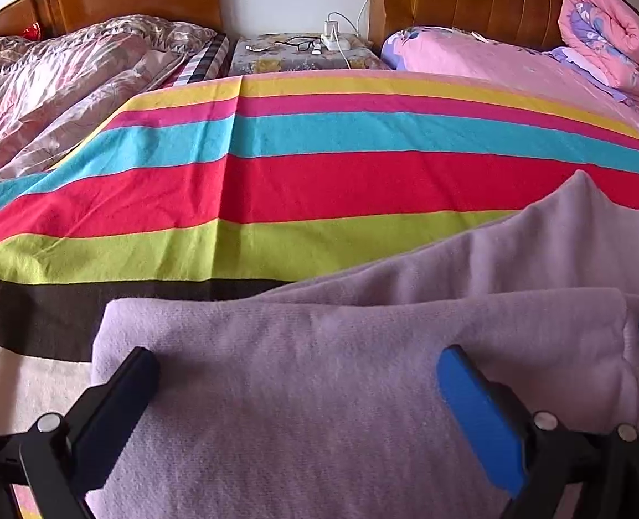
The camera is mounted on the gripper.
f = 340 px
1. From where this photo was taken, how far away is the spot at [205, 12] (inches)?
It's about 40.8 in away.
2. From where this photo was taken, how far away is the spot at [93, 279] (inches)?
It's about 6.4 in away.
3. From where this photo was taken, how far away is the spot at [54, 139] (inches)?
It's about 20.9 in away.
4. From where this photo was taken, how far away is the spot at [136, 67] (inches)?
It's about 30.9 in away.
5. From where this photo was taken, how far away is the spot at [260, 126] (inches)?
It's about 10.5 in away.
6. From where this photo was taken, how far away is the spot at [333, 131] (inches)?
It's about 10.3 in away.
